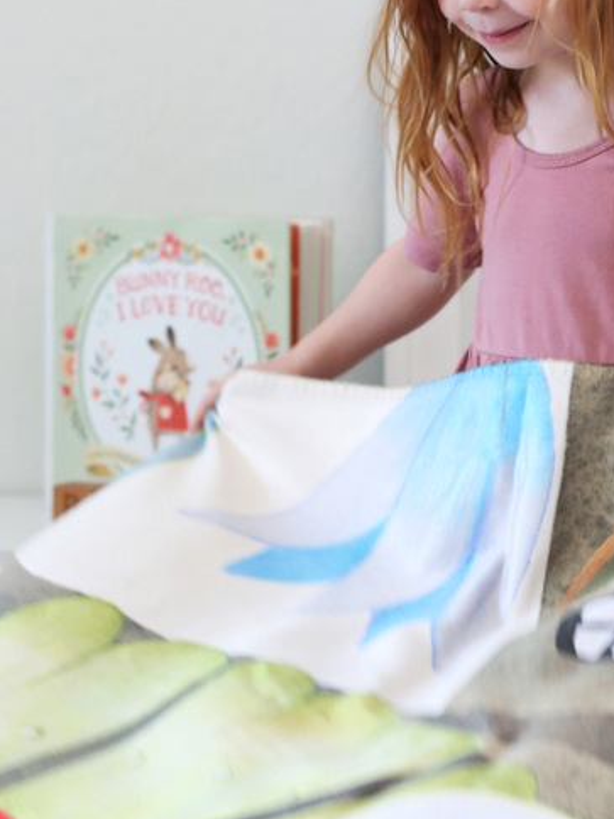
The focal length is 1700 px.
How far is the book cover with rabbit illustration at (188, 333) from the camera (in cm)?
175.6
